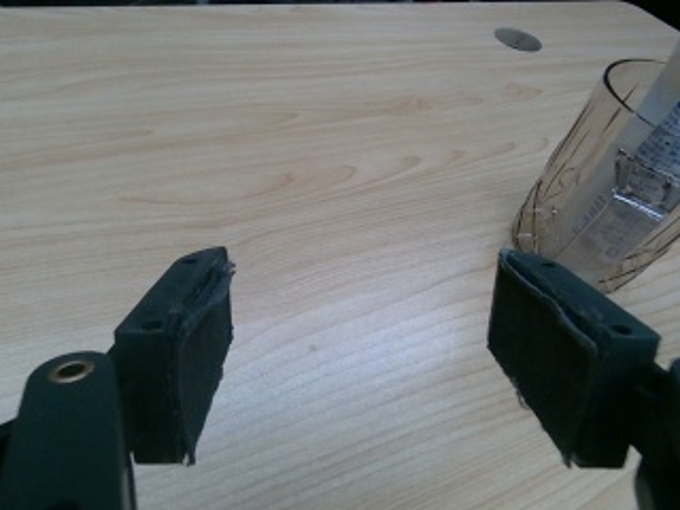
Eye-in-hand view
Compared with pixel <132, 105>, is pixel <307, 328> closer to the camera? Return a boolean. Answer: True
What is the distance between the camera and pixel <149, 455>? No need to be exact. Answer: Close to 7cm.
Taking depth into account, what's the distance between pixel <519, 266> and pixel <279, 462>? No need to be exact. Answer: Somewhere around 13cm.
